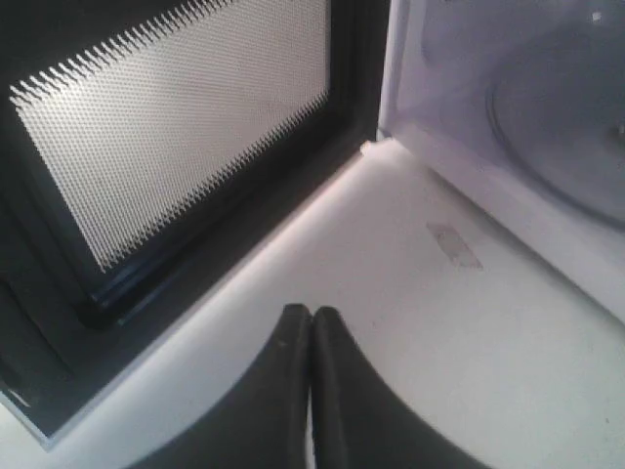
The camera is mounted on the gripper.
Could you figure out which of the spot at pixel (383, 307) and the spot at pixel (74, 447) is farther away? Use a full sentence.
Seen from the camera, of the spot at pixel (383, 307) and the spot at pixel (74, 447) the further one is the spot at pixel (383, 307).
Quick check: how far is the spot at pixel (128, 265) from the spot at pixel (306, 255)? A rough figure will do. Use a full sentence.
The spot at pixel (128, 265) and the spot at pixel (306, 255) are 14 centimeters apart.
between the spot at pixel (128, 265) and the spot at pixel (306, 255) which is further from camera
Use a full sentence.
Depth comparison of the spot at pixel (128, 265) and the spot at pixel (306, 255): the farther is the spot at pixel (306, 255).
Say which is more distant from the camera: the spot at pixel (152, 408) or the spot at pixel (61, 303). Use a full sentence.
Looking at the spot at pixel (152, 408) and the spot at pixel (61, 303), the one further back is the spot at pixel (152, 408).
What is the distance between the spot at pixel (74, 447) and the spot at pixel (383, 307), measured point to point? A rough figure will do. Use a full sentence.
The distance from the spot at pixel (74, 447) to the spot at pixel (383, 307) is 22 centimeters.
